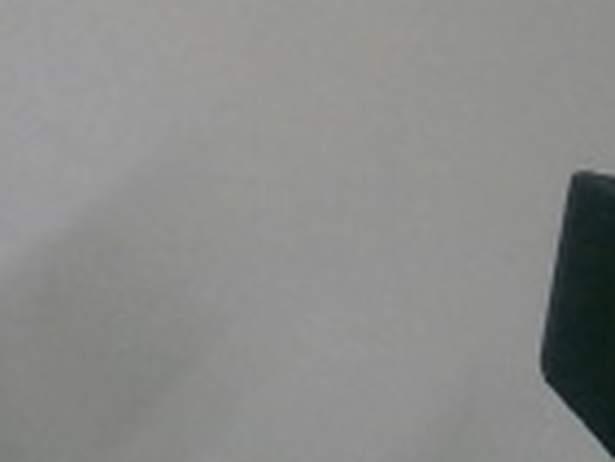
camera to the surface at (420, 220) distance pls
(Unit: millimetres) 191 millimetres.
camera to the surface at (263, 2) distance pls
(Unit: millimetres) 200 millimetres.
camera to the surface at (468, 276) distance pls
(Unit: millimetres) 190 millimetres.
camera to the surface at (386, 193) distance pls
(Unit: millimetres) 190 millimetres.
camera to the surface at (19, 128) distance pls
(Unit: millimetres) 154 millimetres.
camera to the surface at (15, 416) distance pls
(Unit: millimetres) 131 millimetres.
